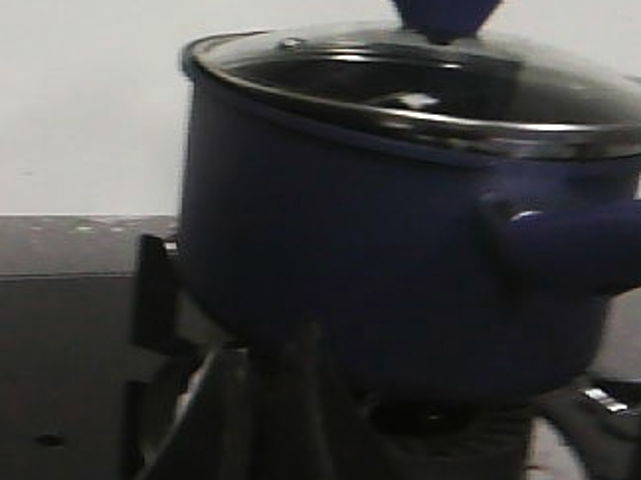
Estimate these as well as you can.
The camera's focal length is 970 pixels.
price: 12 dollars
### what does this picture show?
it shows a close-up of a dark blue lidded pot on a black stove in front of a pale wall.

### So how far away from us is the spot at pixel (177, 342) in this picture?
approximately 405 millimeters

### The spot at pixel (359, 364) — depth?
approximately 305 millimeters

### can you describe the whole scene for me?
a dark blue pot with a clear, metal-rimmed lid sits on a black stove, with its handle pointing off to the right. dark gripper fingers reach up from the bottom of the view, and there's a plain pale wall behind. the picture is a bit blurry and the lower part is quite dark.

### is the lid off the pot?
no, the lid is on the pot.

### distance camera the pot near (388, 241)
approximately 289 millimeters

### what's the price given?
the price given is 12 dollars.

